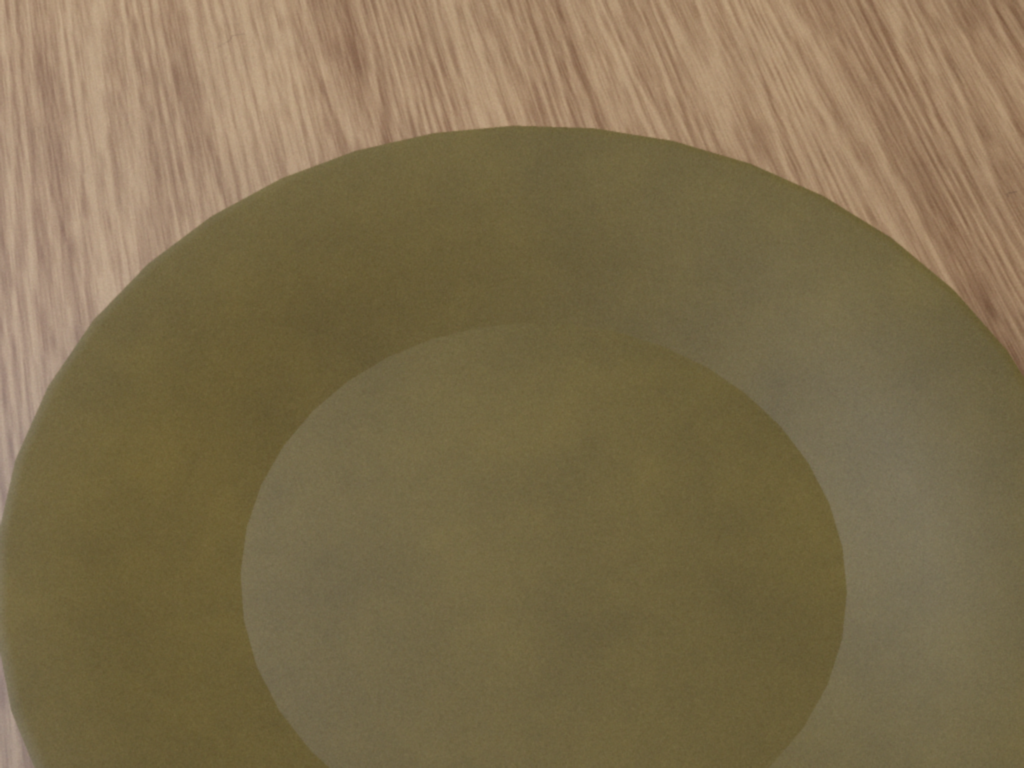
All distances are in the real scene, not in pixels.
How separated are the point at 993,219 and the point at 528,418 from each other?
0.16 metres

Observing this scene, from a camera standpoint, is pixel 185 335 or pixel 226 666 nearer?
pixel 226 666

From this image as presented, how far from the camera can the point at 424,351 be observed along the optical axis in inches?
19.11

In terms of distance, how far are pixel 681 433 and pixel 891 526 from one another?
0.06 m

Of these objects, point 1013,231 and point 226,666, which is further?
point 1013,231

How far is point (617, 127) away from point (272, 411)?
14.8 centimetres

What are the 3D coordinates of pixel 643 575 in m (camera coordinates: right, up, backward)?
(0.033, -0.048, -0.445)

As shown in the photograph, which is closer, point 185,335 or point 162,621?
point 162,621

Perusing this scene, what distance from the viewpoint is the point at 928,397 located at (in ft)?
1.52

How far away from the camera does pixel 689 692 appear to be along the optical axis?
426mm

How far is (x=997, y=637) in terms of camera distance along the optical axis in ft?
1.39

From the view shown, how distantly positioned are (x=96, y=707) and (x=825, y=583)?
179mm

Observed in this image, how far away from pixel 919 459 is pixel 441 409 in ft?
0.41

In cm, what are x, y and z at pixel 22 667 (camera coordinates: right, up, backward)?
(-11.2, -6.5, -40.5)

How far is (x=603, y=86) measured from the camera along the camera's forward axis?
553mm

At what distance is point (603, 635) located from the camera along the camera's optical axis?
435 millimetres

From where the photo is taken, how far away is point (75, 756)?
0.39 m

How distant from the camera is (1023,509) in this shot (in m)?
0.44

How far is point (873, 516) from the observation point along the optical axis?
45.3 cm

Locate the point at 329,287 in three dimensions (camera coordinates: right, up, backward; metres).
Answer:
(-0.050, 0.027, -0.488)

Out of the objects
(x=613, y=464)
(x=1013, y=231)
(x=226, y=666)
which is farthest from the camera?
(x=1013, y=231)

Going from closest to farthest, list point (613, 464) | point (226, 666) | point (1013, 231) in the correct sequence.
point (226, 666) → point (613, 464) → point (1013, 231)

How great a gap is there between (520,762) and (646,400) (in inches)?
4.33
